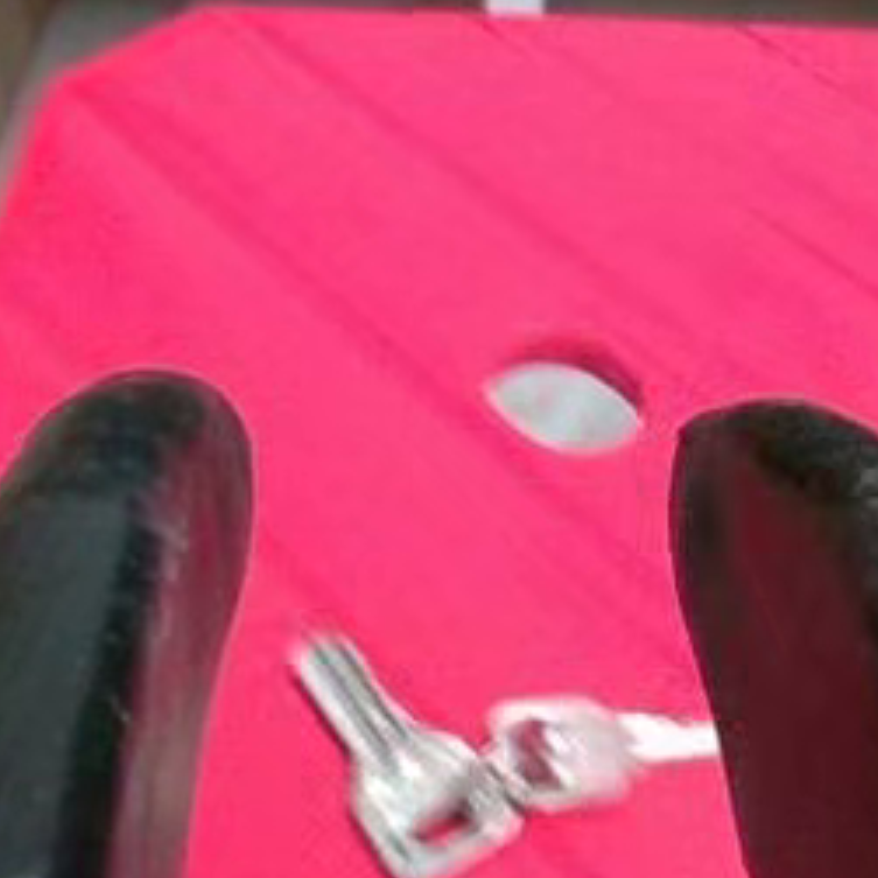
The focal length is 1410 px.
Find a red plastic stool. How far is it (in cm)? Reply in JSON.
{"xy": [330, 215], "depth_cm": 31.3}
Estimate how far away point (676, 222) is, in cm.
30.8
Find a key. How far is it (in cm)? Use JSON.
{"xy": [432, 809], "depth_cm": 22.0}
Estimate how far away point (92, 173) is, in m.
0.33
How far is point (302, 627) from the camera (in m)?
0.24
